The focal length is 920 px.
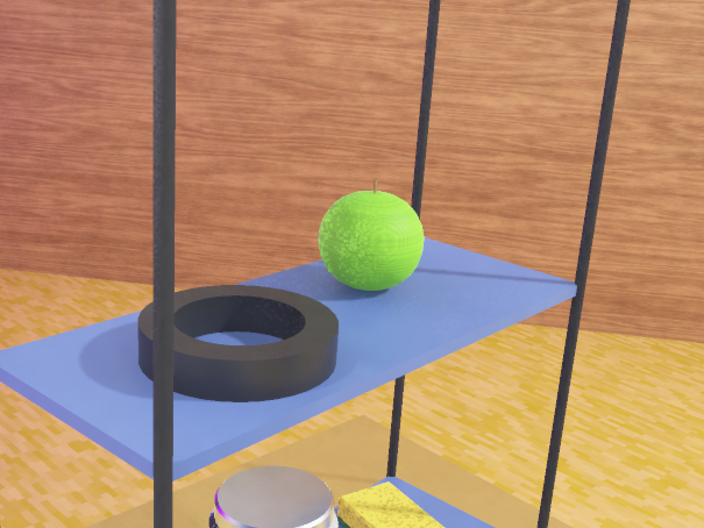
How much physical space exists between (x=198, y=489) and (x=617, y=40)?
53.5cm

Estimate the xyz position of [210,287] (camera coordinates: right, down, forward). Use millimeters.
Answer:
(-89, 15, 573)

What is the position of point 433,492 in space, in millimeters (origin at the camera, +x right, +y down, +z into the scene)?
(78, 218, 872)

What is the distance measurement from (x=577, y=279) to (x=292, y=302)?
25.3cm

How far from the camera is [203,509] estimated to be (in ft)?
2.691

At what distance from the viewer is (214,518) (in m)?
0.630

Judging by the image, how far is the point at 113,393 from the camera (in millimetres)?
481

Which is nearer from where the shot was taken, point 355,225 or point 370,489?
point 355,225

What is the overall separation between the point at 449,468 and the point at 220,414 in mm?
495

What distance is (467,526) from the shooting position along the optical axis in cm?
80.6

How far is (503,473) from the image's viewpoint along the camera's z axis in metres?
2.630

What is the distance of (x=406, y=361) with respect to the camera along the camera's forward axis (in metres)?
0.546

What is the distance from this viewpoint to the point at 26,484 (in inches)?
95.30

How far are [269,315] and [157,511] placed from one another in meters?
0.172

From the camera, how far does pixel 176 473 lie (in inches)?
16.63

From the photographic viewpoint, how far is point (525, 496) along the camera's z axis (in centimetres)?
252.7

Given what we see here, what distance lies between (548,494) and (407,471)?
0.183 metres

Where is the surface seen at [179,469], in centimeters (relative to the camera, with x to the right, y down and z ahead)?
(-7.9, 9.5, 42.3)

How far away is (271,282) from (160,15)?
0.331 meters
